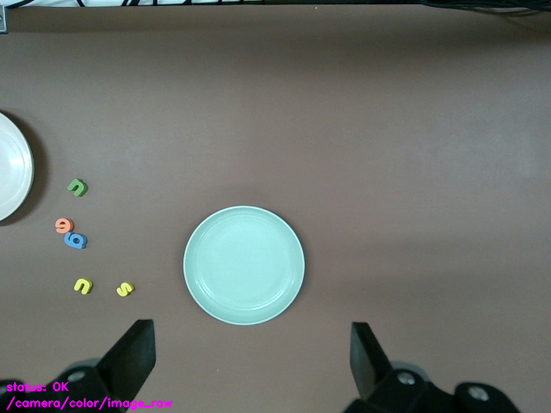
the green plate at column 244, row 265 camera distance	56.7 cm.
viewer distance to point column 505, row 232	57.0 cm.
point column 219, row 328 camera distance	58.0 cm.
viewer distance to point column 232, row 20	54.7 cm.
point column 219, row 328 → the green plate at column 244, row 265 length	12.1 cm.
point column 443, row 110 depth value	55.7 cm.
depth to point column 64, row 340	58.2 cm.
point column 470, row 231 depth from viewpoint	57.0 cm.
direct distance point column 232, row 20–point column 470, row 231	53.8 cm.
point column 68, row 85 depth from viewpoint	55.2 cm.
